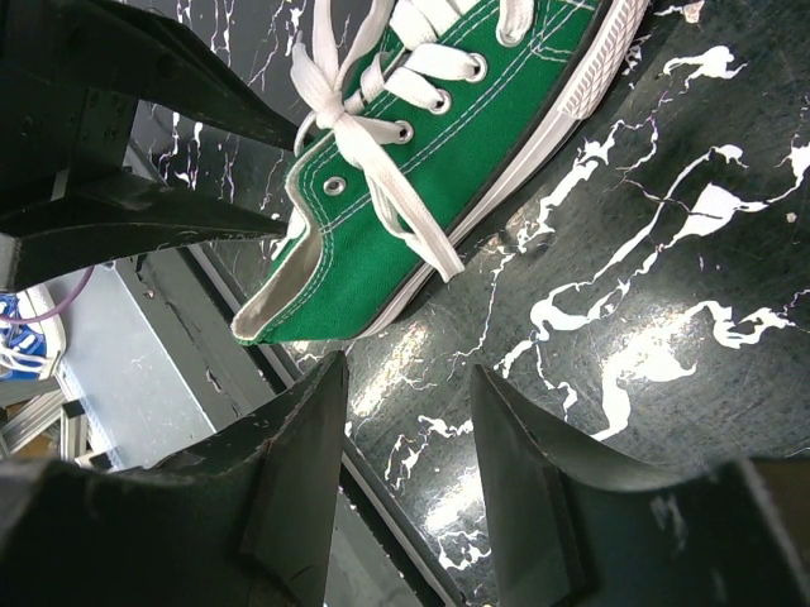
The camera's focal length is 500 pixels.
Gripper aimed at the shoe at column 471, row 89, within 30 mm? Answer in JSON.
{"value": false}
